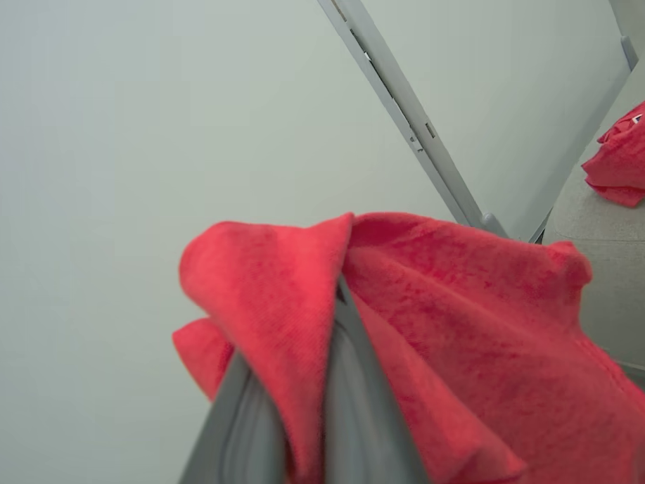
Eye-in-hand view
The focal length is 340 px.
The spot at pixel (190, 89) from the spot at pixel (390, 67), distance in centimetres? Digits only.
40.2
Is the distance from the camera to the spot at pixel (134, 335) greater than the distance to the spot at pixel (390, 67)? Yes or no?
No
Which one is farther, camera-wise: the spot at pixel (79, 393) or the spot at pixel (579, 79)?
spot at pixel (579, 79)
I need to know: is the spot at pixel (600, 69) over 66 cm from the camera? Yes or no?
Yes
Camera distance of the spot at pixel (190, 89) in centimetres? Digits only.
51.2
What's the as-the-crow-flies distance from the spot at pixel (643, 321) to the spot at pixel (134, 335) in centimetres? Digits only.
71.4
Tell me how far into the scene the spot at pixel (643, 321) sits, measured from the camera. Give it in centimetres. Digits only.
46.2
